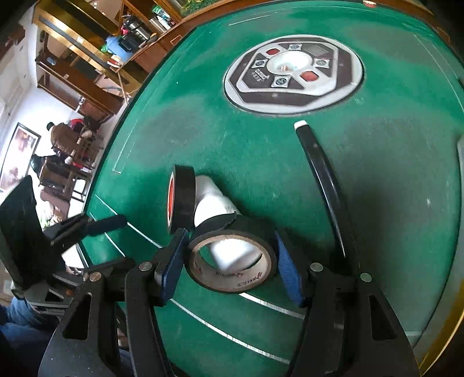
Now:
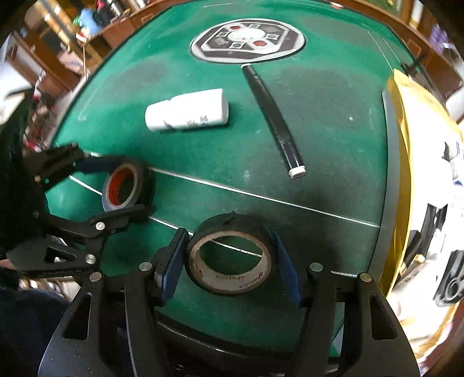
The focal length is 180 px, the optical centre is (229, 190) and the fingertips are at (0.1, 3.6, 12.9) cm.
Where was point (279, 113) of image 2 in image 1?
[345, 205]
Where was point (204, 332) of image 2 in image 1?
out of view
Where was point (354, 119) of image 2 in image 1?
[431, 202]
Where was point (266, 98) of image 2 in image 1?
[331, 186]
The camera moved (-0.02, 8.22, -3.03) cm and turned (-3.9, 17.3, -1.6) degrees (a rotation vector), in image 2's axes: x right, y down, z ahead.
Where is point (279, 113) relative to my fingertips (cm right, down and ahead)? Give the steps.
Match in image 1: (345, 205)
Lens distortion: too large to triangulate
Estimated depth ≈ 15.3 cm
Right of the camera ≈ 4.6 cm
Down from the camera ≈ -7.2 cm
Offset = (right, down, depth) - fingertips = (4.6, -7.2, 15.3) - (0.1, 3.6, 12.9) = (4.5, -10.8, 2.4) cm
If I closed now, would that point be between the fingertips? no
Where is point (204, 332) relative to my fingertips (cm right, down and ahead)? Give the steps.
Match in image 1: out of view, so can't triangulate
Estimated depth ≈ 11.8 cm
Right of the camera ≈ -2.2 cm
Down from the camera ≈ 12.3 cm
Offset = (right, down, depth) - fingertips = (-2.2, 12.3, 11.8) - (0.1, 3.6, 12.9) = (-2.3, 8.7, -1.1) cm
If I closed now, would that point be between the fingertips? no
